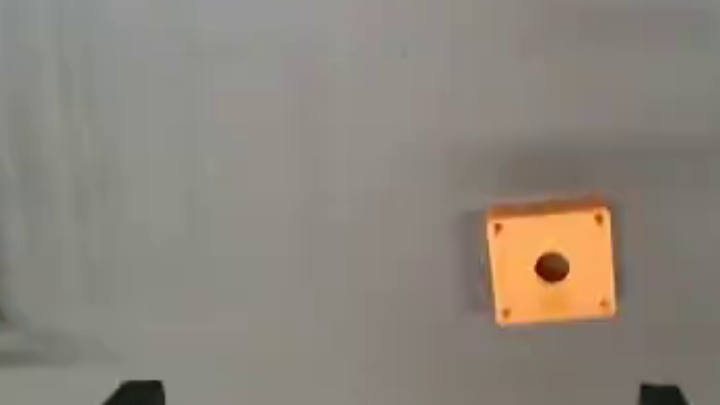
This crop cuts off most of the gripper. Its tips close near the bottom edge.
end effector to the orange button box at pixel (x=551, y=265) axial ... 0.36 m
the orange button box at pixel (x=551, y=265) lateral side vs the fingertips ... right
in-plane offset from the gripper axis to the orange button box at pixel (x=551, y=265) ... 0.07 m right and 0.08 m down
